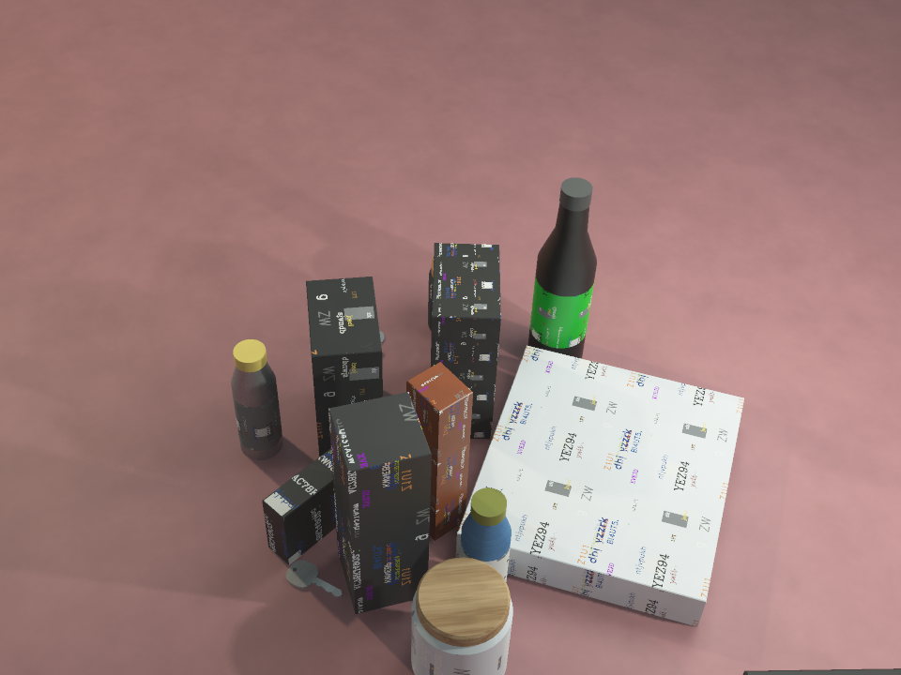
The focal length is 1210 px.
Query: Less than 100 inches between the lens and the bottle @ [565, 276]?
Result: yes
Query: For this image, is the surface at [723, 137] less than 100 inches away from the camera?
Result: yes
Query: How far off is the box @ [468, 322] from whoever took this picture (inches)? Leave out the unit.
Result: 44
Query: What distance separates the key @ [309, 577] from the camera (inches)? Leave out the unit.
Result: 44
